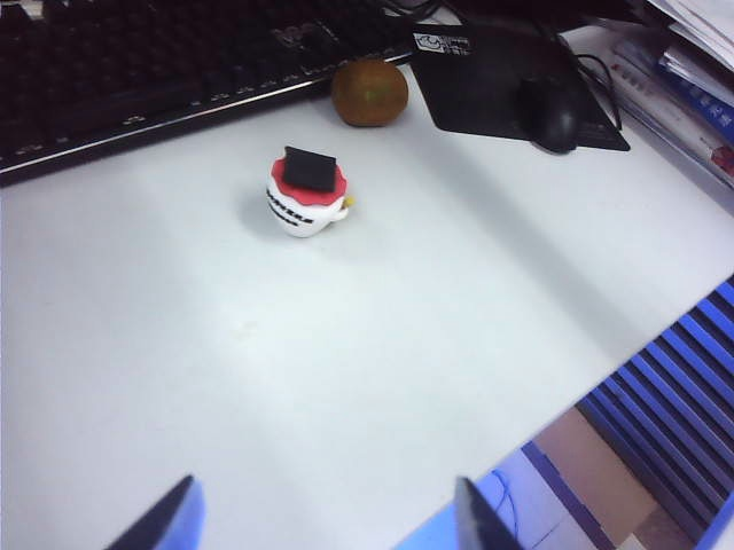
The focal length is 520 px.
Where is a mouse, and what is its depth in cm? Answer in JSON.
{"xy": [551, 111], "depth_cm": 55.0}
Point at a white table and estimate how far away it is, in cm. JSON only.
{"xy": [229, 378], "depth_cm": 29.7}
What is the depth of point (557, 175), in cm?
52.9
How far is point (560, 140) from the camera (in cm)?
54.7
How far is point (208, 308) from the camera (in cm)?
32.1
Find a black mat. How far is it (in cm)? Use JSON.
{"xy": [481, 80], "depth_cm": 60.2}
